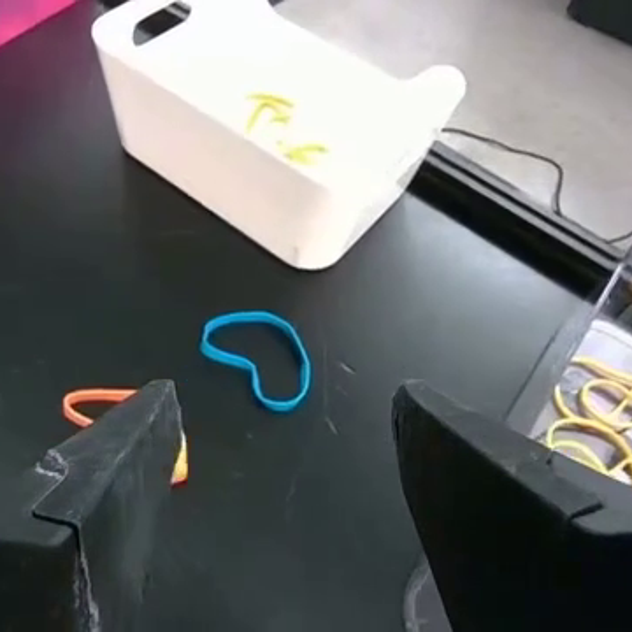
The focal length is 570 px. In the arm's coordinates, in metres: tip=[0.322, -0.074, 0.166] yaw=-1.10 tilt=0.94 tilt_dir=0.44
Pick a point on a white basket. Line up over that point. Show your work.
White basket: pixel (336, 201)
Going straight down, the gripper lands at: (249, 566)
Error right in the image: about 0.040 m
Error up in the image: about 0.160 m
Image right, in the arm's axes = (cos(yaw), sin(yaw)) = (cos(-1.10), sin(-1.10)) = (0.454, -0.891)
Image up, in the arm's axes = (-sin(yaw), cos(yaw)) = (0.891, 0.454)
Move = error right * image right + error up * image up = 0.040 * (0.454, -0.891) + 0.160 * (0.891, 0.454) = (0.161, 0.037) m
Goal = tip + move = (0.322, -0.074) + (0.161, 0.037) = (0.483, -0.037) m
Distance to move = sqrt(0.161^2 + 0.037^2) = 0.165 m
Already lined up (within 0.02 m)? 0.165 >= 0.02, so no
